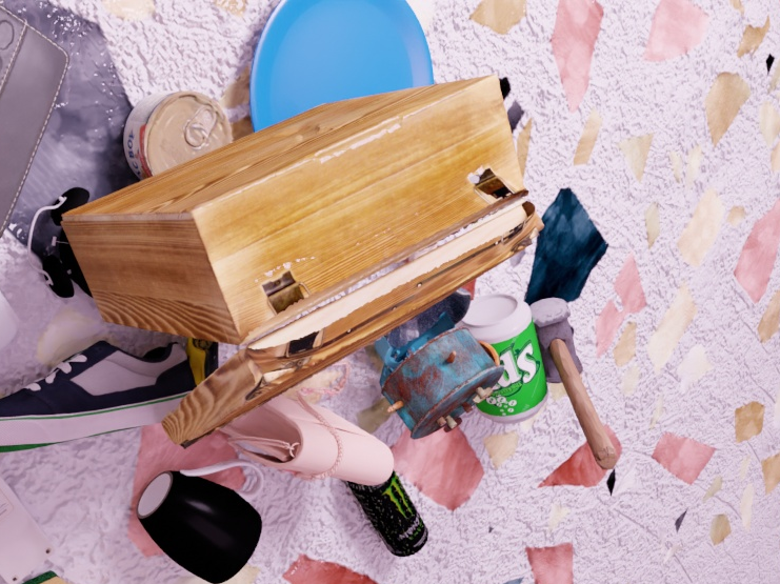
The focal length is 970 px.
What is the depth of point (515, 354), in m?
1.081
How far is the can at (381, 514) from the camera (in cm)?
109.3
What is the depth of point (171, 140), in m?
0.802
